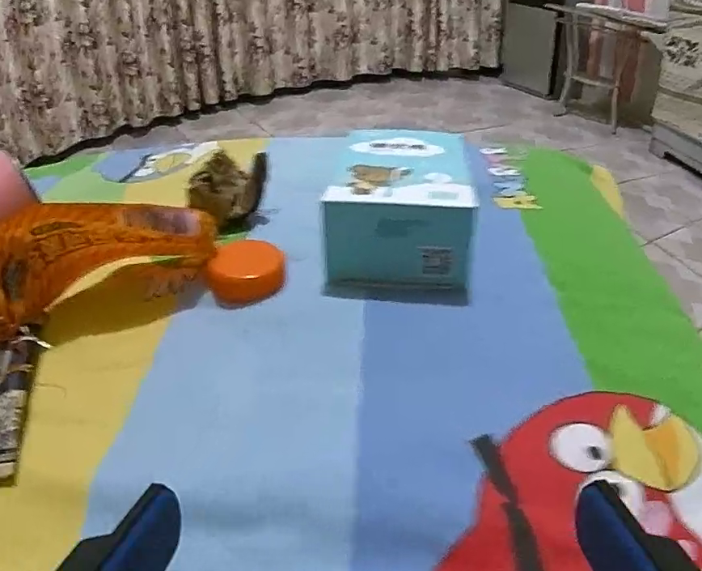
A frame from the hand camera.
Input: which is nearer, point (74, 334) or point (226, 477)
Answer in a sentence.
Output: Point (226, 477) sits closer.
Input: Roughly how much farther back than point (31, 366) is point (264, 175)? Round it. Tell me briefly.
Output: Roughly 9 centimeters farther from the camera.
Input: Range to point (302, 302)? Round it. Tell me briefly.
Output: About 24 centimeters.
Input: From the camera, how far is point (119, 404)? Round it. Answer in a sentence.
Output: That's 19 centimeters.
Input: What's the range from the camera to point (398, 168)? Round it. Tell me briefly.
Output: About 25 centimeters from the camera.
Input: If I drew a straight line from point (398, 168) to point (264, 175), how long would it be? Round it. Tell me briefly.
Output: Estimated: 9 centimeters.
